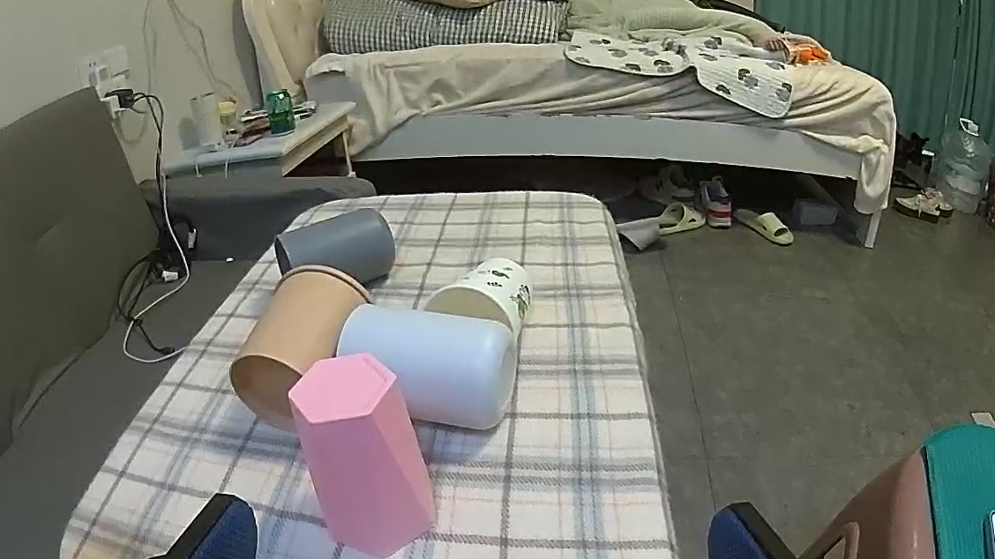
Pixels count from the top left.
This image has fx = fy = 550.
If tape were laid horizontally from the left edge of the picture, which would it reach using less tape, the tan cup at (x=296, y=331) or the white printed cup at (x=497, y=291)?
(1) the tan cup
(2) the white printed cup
1
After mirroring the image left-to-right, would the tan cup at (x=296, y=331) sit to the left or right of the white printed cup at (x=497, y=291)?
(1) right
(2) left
1
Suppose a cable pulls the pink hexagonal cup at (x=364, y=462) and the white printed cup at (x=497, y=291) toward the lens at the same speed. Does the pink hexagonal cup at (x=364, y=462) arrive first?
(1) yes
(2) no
1
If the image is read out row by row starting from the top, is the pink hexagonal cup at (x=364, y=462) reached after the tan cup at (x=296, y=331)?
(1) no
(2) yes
2
